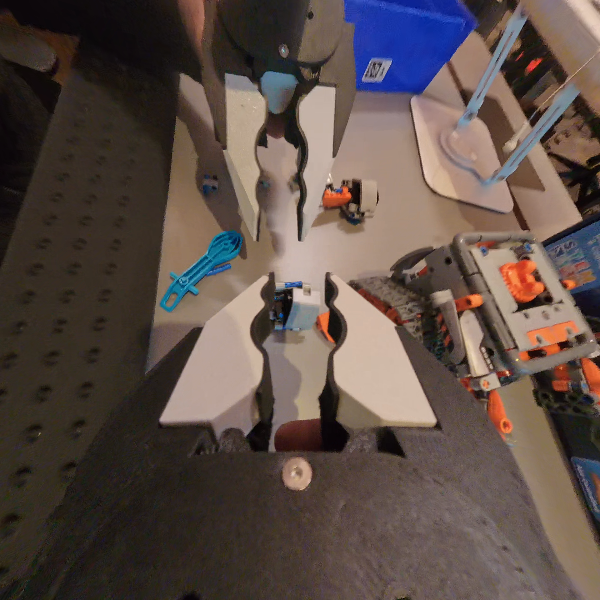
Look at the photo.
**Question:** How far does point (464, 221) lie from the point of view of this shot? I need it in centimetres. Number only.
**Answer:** 36.5

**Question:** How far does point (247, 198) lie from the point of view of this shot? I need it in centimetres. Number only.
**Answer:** 18.1

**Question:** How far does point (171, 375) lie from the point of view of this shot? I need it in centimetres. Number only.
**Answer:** 7.4

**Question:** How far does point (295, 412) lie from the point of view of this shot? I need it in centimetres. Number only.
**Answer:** 21.2

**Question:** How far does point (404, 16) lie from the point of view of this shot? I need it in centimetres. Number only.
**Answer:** 32.4

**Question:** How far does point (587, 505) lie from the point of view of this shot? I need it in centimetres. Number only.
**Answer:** 25.4

